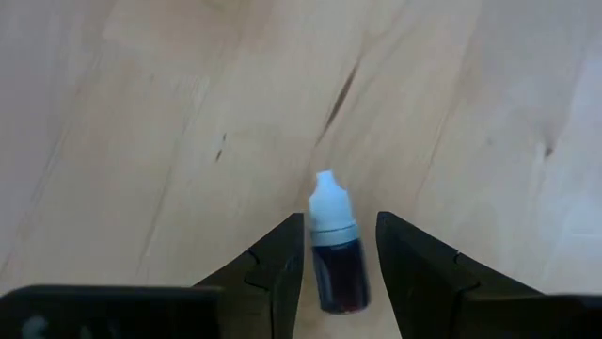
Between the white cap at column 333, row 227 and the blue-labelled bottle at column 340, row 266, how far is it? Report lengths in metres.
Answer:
From the blue-labelled bottle at column 340, row 266 to the white cap at column 333, row 227 it is 0.014 m.
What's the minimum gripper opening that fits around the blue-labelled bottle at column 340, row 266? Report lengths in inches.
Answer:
Edge to edge, the blue-labelled bottle at column 340, row 266 spans 0.7 in.
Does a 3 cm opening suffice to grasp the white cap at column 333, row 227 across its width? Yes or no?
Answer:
Yes
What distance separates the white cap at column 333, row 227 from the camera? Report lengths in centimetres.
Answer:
The white cap at column 333, row 227 is at a depth of 10.8 cm.
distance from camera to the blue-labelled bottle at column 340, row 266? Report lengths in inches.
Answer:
Relative to the camera, the blue-labelled bottle at column 340, row 266 sits at a depth of 4.2 in.
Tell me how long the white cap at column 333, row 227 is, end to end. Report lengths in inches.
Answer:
At full length, the white cap at column 333, row 227 measures close to 1.1 in.
